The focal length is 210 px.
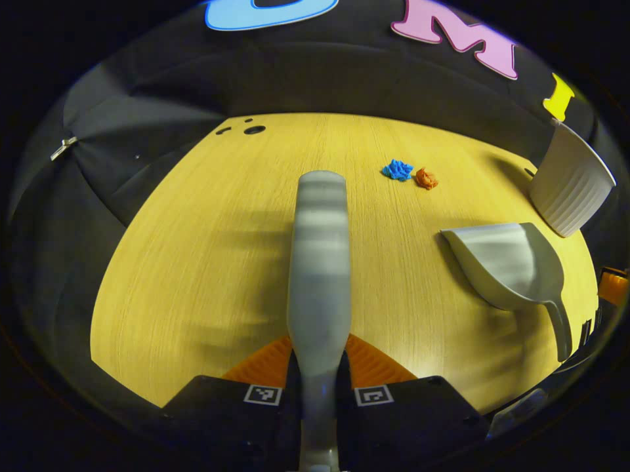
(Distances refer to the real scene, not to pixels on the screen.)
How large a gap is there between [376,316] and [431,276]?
0.085 metres

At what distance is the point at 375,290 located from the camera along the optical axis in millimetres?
201

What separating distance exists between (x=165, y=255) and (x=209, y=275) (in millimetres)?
83

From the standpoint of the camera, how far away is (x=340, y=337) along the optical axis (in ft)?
0.330

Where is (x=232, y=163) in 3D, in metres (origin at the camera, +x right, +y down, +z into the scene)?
(-0.151, -0.152, 0.345)

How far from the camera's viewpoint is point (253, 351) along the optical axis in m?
0.161

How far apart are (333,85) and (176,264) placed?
538mm

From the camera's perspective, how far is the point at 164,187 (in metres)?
0.316

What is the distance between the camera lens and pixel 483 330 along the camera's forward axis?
158 mm

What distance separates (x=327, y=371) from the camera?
8.9 centimetres

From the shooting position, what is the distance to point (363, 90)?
1.301ft

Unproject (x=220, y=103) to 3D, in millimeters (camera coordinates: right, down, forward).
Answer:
(-267, -427, 436)

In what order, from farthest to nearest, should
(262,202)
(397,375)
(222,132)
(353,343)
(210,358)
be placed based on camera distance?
(222,132), (262,202), (210,358), (353,343), (397,375)

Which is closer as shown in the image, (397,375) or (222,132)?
(397,375)

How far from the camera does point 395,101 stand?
412 millimetres

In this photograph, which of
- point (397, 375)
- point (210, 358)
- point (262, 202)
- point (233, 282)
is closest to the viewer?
point (397, 375)

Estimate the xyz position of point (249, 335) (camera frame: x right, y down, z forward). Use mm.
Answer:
(-62, 106, 171)

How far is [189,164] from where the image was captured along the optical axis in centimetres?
35.9

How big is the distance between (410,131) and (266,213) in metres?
0.441

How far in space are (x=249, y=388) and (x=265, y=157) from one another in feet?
1.237

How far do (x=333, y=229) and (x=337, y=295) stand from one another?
1.74 inches

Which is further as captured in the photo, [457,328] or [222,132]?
[222,132]

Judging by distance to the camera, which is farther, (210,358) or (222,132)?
(222,132)
